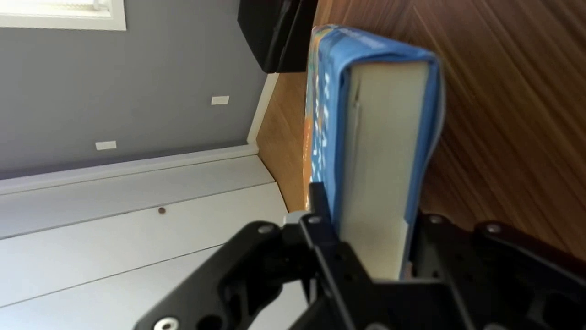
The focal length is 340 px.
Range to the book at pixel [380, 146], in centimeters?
About 12.1 cm from the camera.
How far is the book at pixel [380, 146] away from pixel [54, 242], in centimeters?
They're about 289.5 cm apart.
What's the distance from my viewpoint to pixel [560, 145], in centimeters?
The depth is 17.1 cm.
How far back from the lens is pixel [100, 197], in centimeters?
It's about 271.1 cm away.
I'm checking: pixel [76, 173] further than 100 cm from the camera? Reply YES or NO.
YES
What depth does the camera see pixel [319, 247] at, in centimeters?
I'd say 10.2 cm.
